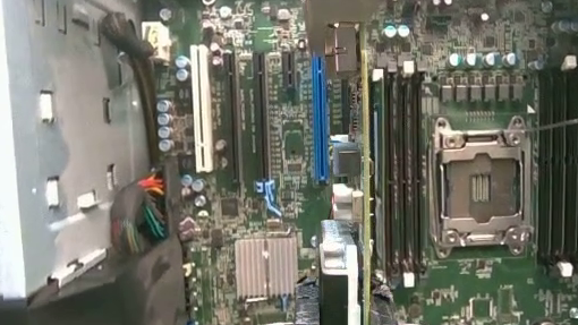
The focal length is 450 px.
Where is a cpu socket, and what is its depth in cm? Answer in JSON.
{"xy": [481, 173], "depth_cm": 32.3}
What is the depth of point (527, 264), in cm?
33.2
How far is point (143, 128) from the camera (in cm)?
30.8
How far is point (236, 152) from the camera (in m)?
0.316
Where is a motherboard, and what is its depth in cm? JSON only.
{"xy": [485, 83], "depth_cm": 31.9}
